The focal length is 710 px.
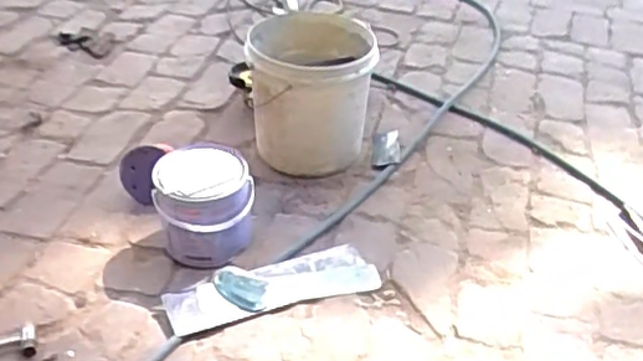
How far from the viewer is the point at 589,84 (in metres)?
1.826

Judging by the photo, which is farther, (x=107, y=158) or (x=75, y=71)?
(x=75, y=71)

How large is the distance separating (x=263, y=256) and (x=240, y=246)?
0.048 m

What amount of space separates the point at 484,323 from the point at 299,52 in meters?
0.755

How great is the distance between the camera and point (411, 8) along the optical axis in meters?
2.243

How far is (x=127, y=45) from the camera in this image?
7.101 feet

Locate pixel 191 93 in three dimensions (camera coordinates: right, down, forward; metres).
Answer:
(-0.330, -0.221, 1.828)

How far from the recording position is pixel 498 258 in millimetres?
1315

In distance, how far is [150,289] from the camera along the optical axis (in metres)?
1.243

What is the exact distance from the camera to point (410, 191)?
1.491m

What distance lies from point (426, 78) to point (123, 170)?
2.723ft

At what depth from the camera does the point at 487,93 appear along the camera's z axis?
1793 millimetres

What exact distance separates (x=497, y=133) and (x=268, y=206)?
57.8 cm

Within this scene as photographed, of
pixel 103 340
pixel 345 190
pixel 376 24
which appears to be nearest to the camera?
pixel 103 340

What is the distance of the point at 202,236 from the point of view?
1258 millimetres

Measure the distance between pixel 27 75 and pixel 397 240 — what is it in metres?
1.225

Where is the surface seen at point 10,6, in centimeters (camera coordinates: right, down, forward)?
(-100.9, -56.3, 236.2)

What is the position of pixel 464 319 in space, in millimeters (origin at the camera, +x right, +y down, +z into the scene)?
(246, 239, 1201)

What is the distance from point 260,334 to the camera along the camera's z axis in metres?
1.178

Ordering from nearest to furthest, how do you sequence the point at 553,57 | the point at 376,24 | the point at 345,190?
1. the point at 345,190
2. the point at 553,57
3. the point at 376,24

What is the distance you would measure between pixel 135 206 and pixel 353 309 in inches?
20.21

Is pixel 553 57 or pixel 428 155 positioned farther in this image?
pixel 553 57

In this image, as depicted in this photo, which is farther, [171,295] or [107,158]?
[107,158]
